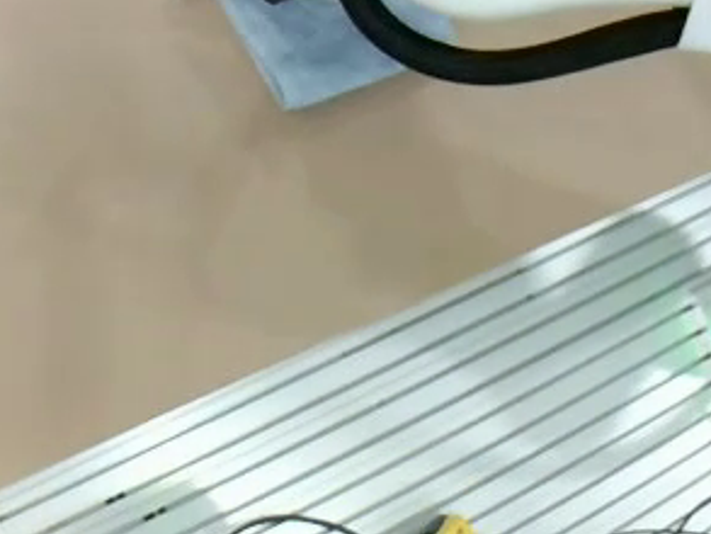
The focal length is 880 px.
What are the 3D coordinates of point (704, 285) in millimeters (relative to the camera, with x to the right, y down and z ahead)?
(402, 15, 961)

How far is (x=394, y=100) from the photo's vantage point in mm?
763

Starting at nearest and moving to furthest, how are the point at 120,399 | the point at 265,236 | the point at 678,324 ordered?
the point at 120,399 → the point at 265,236 → the point at 678,324

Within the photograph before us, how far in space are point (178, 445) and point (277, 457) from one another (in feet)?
0.317

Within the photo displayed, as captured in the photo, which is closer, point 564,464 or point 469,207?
point 469,207

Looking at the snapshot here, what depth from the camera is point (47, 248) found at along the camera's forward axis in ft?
2.237

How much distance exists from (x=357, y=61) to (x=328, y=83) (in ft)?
0.110

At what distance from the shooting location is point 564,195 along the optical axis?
30.92 inches

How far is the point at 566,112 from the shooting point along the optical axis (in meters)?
0.798

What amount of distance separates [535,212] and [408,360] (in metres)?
0.202

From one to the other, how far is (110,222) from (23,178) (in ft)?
0.271

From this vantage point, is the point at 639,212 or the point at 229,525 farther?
the point at 639,212

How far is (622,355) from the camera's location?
0.926 metres

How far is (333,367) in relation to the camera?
855 millimetres

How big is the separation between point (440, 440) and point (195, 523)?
257 mm

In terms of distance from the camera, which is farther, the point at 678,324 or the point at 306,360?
the point at 678,324

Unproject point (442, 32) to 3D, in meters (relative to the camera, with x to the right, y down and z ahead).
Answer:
(0.079, -0.215, 0.784)

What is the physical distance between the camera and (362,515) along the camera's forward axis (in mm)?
841

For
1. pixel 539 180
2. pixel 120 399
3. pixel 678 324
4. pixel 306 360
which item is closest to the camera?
pixel 120 399

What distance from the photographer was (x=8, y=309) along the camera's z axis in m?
0.668

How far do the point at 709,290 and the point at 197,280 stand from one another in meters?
0.590

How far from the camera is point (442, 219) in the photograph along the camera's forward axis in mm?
756

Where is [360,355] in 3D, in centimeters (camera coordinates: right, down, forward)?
(0.5, 8.7, 86.2)
